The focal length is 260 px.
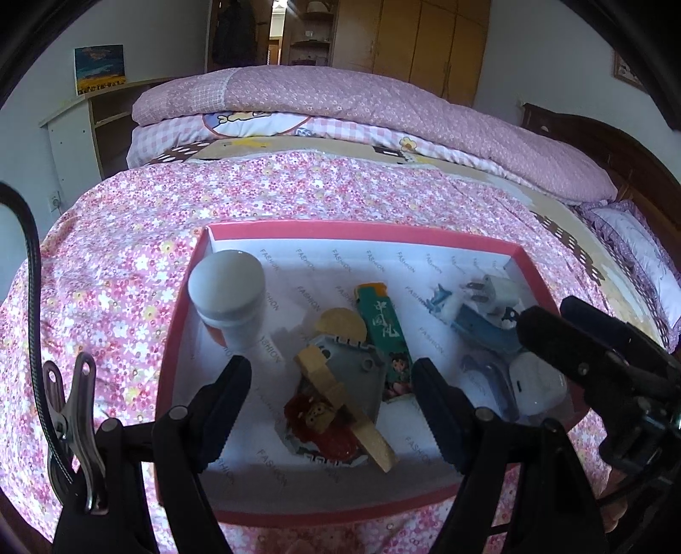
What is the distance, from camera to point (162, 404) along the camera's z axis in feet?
0.31

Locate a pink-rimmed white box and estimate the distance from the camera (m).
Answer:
[353,228], 0.184 m

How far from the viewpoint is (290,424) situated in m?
0.11

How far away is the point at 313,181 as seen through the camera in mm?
307

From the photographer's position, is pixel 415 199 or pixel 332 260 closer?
pixel 332 260

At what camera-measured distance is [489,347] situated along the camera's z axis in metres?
0.15

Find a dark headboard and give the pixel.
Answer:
(618, 162)

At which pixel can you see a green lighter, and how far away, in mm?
[383,330], 154 mm

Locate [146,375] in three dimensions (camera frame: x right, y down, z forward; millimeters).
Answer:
(-113, 51, 126)

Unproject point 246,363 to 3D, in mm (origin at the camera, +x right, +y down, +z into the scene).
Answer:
(-37, 32, 110)

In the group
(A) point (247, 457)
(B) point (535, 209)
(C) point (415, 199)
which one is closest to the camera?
(A) point (247, 457)

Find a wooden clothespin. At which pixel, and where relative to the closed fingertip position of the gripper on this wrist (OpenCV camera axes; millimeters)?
[345, 401], offset (8, 17, -14)

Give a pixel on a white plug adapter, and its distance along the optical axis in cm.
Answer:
(493, 289), 17.0 cm

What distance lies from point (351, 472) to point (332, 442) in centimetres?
2.6

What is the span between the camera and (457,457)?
63mm

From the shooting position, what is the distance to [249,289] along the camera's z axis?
0.12 m

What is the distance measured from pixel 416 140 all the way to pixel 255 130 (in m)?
0.42

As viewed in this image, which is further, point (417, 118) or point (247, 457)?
point (417, 118)

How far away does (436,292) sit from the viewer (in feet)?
0.60

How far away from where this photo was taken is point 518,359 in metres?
0.13

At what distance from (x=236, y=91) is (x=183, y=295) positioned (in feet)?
1.96

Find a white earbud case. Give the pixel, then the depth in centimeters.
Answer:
[536,384], 11.5 centimeters

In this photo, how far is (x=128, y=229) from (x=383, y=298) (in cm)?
27.7
